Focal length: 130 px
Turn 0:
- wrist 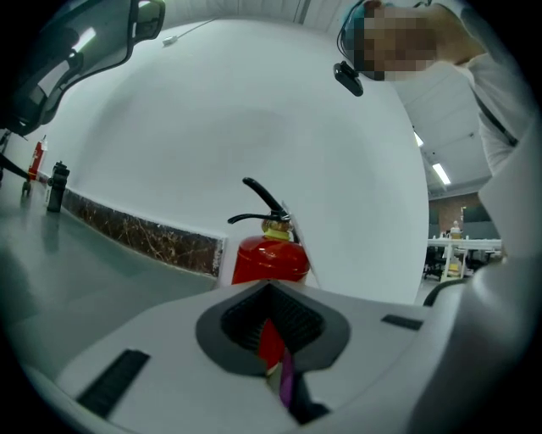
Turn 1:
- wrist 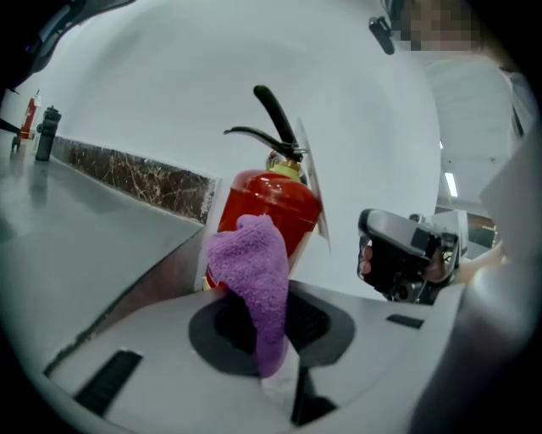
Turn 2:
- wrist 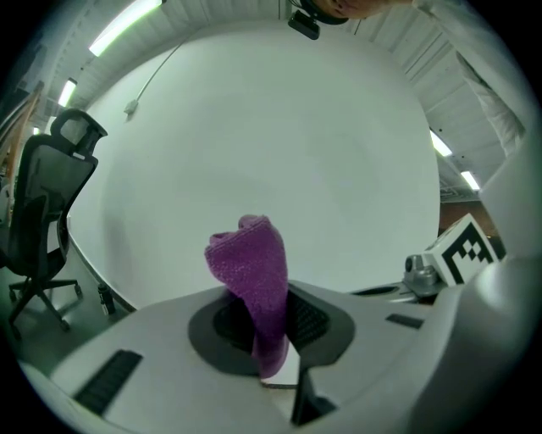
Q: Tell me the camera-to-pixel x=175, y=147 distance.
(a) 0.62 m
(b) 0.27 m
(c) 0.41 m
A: (c)
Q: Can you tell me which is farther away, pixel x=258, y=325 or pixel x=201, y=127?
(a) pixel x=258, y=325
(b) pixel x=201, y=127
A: (b)
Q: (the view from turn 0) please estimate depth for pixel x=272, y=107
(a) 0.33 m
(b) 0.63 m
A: (a)
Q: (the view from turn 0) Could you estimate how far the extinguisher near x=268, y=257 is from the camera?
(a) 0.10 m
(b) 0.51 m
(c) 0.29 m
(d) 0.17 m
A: (d)
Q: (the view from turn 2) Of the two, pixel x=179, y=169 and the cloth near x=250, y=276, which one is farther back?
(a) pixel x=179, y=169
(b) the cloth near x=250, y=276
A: (a)
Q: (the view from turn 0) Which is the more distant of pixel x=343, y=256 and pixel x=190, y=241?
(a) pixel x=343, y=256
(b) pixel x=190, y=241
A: (a)
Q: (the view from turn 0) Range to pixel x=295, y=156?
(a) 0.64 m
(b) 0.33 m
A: (b)
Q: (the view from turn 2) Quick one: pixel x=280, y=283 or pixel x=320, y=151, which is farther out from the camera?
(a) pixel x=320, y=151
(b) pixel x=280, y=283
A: (a)
